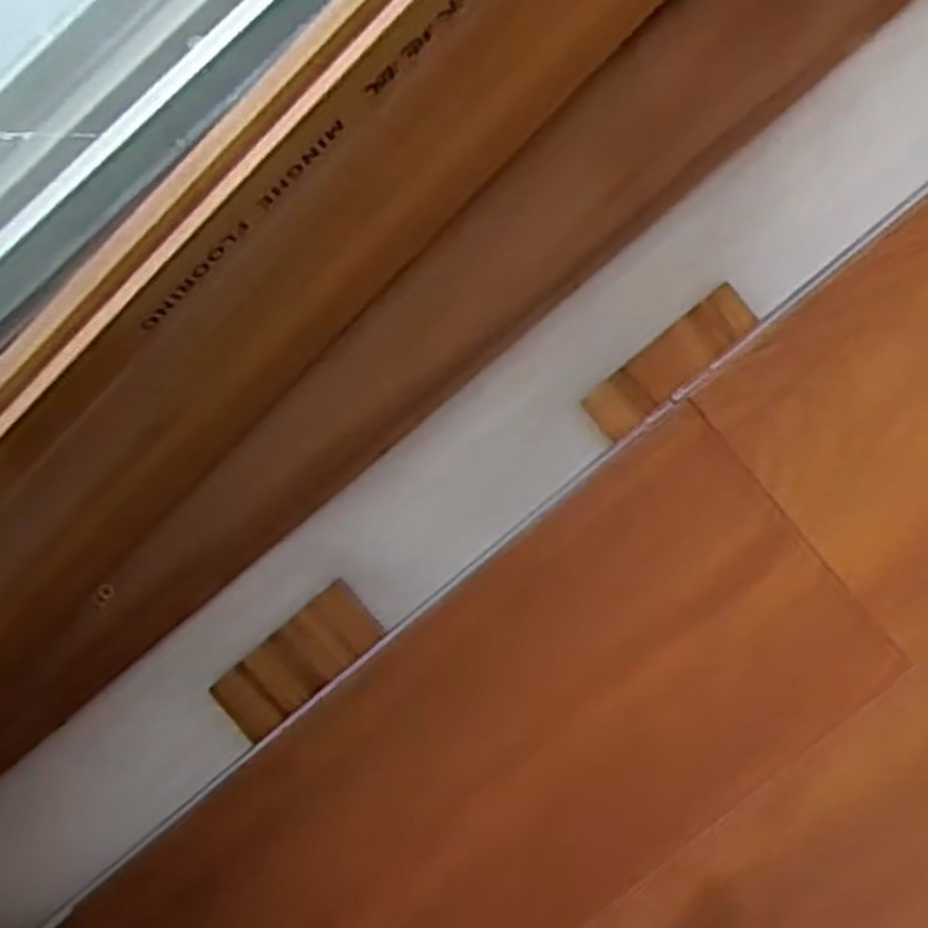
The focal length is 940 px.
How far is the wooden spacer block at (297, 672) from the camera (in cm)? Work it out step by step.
Edges: (230, 718), (364, 605)
True size ≈ 8.3 cm
Size in pixels = √((364 − 230)² + (718 − 605)²) = 175 px
Depth = focal length × true size ÷ size in pixels = 940 × 8.3 ÷ 175 = 44.6 cm
